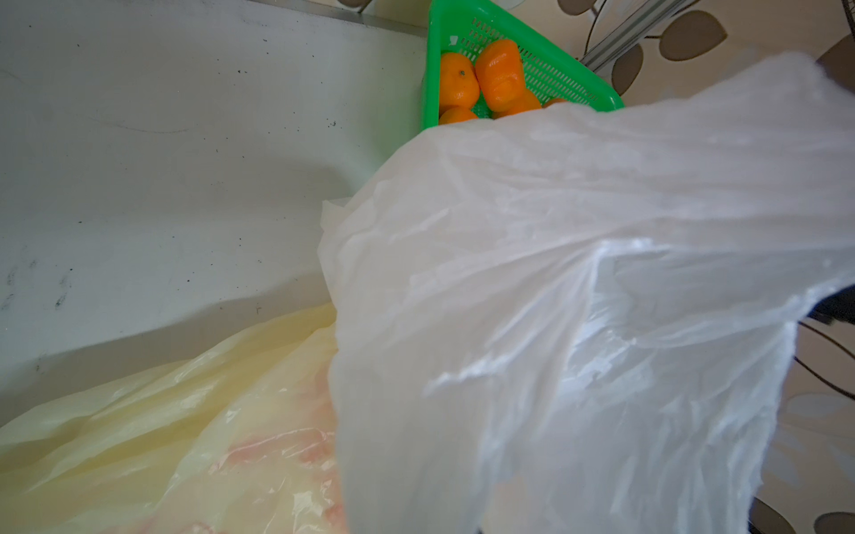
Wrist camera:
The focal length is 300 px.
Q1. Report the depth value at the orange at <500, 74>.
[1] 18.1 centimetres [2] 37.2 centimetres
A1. 2

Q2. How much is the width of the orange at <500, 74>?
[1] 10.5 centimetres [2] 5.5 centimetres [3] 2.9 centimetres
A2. 2

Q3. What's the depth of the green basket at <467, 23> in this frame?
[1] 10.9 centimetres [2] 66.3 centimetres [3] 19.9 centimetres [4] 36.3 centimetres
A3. 4

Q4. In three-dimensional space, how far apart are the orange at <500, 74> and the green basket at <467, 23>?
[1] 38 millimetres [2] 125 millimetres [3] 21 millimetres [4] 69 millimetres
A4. 4

